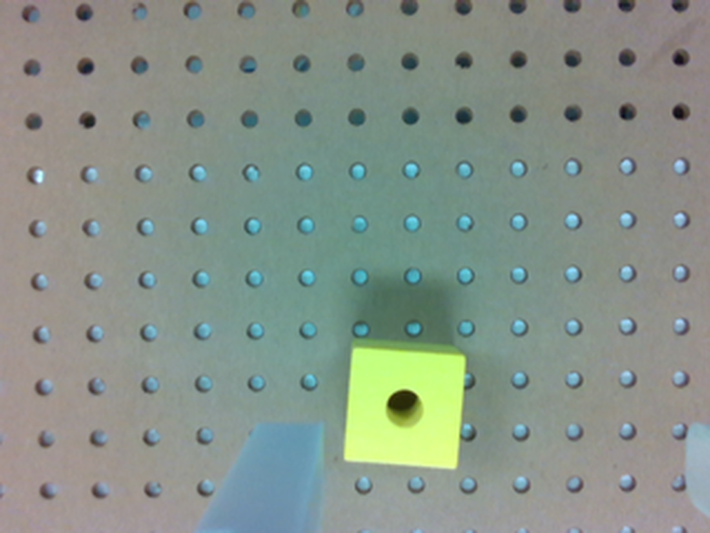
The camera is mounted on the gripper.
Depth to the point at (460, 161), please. 31.8 cm
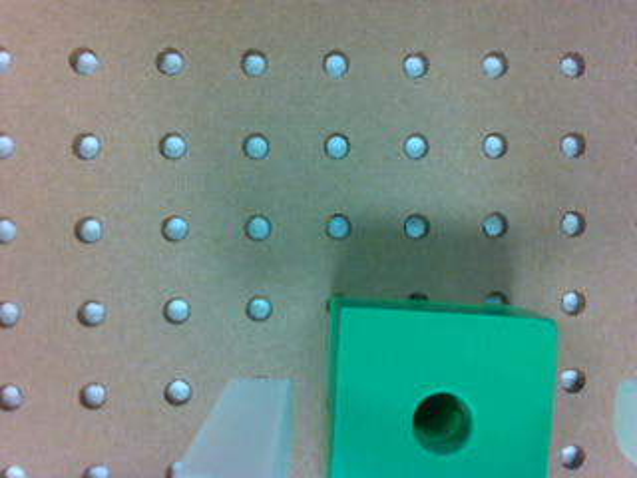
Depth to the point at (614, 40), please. 19.2 cm
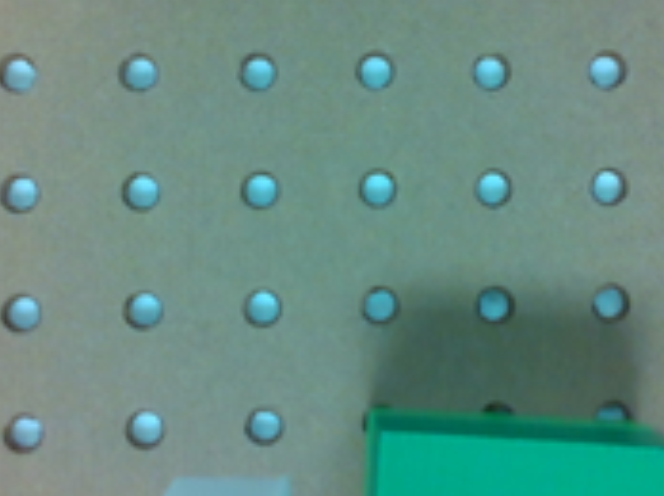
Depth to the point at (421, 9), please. 24.4 cm
